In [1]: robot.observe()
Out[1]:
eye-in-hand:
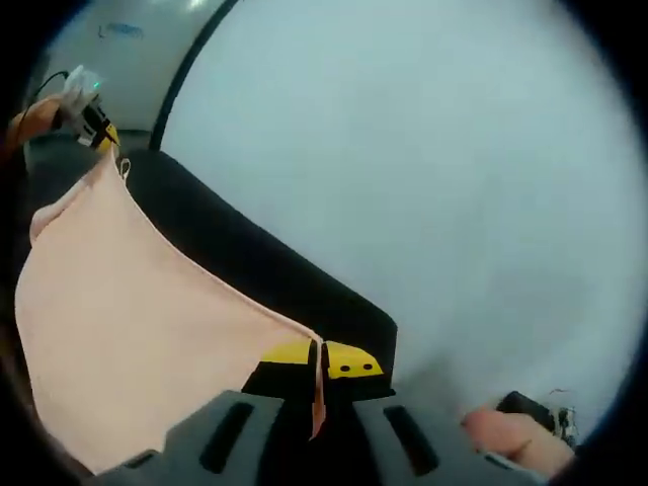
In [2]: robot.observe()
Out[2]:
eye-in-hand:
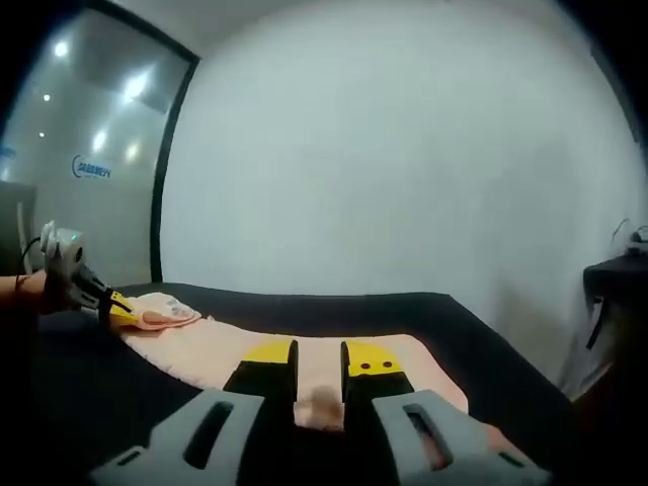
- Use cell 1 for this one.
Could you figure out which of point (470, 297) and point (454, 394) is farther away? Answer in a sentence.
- I'd go with point (454, 394).
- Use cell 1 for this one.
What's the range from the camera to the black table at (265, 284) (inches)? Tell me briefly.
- 16.3 inches from the camera.
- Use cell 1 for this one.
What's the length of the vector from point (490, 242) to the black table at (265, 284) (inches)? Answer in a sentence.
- The distance is about 20.8 inches.
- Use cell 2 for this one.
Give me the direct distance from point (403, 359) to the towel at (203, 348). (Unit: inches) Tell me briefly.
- Looks like 9.5 inches.
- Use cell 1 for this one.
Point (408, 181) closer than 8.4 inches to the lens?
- no
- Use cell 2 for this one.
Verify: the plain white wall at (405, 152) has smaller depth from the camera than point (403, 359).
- no
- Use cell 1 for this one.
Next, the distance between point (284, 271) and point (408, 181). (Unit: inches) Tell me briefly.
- Around 14.0 inches, point to point.
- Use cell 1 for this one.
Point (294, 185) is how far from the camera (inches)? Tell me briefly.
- 22.1 inches or so.
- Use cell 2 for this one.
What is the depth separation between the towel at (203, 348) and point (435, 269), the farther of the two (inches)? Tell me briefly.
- 12.6 inches behind.
